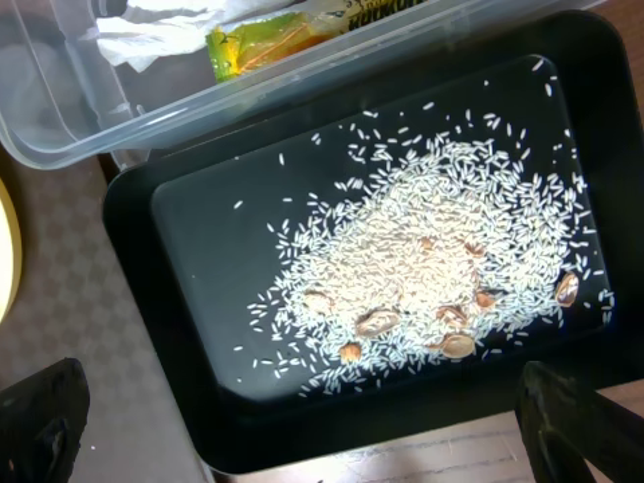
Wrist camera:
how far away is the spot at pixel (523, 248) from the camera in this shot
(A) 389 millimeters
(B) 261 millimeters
B
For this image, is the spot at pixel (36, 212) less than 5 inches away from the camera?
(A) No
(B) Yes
A
